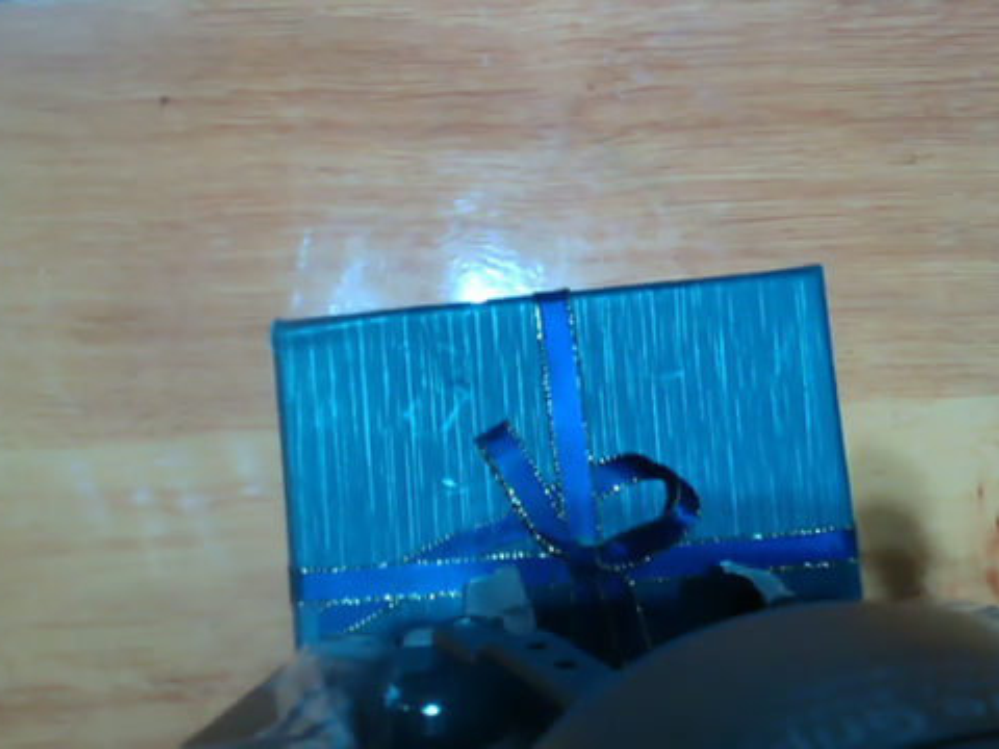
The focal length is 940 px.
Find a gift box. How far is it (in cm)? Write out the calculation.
Pixel: (583, 437)
Endpoints: (289, 499), (842, 446)
Size in pixels = sqrt((842 - 289)^2 + (499 - 446)^2) = 556 px
True size: about 14.7 cm
Distance = focal length * true size / size in pixels = 940 * 14.7 / 556 = 24.9 cm
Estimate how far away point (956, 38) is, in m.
0.33
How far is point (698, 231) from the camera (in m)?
0.33
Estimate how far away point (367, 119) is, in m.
0.34
